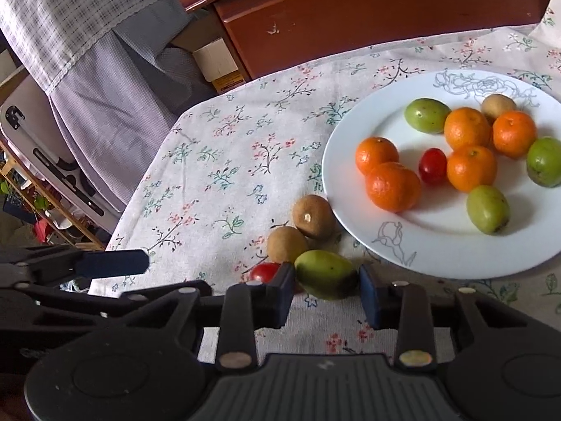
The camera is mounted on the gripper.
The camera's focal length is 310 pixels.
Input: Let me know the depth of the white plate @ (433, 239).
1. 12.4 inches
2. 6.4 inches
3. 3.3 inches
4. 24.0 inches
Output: 2
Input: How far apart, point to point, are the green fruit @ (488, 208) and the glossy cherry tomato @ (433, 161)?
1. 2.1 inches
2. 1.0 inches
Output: 1
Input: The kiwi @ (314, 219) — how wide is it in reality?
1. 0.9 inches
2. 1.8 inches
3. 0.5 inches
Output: 1
